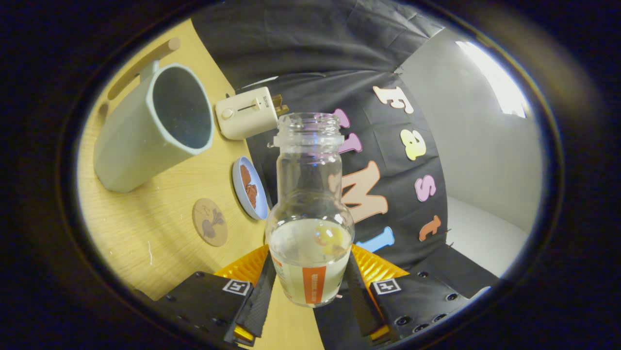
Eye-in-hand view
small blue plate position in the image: (x=241, y=192)
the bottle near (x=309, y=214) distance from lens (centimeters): 9
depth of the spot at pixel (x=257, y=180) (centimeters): 48
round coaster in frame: yes
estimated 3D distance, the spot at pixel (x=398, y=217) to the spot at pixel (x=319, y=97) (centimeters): 102
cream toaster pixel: (x=246, y=113)
